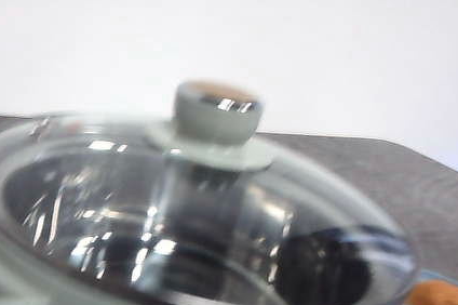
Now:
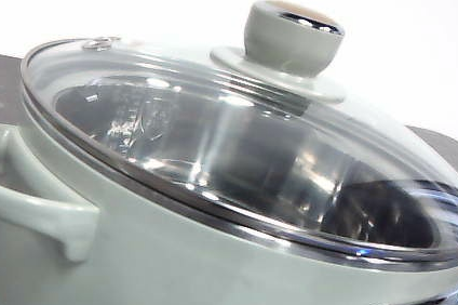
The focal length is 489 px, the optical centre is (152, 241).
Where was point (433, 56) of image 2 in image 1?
[375, 72]
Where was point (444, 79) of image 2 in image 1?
[388, 92]
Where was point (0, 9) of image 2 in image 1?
out of view
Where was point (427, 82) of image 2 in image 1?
[372, 96]
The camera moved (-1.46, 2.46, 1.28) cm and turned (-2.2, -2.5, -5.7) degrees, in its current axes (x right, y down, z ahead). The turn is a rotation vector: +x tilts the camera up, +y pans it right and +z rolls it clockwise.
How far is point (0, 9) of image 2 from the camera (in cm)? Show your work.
In image 1: out of view, so can't triangulate
Depth ≈ 67.1 cm
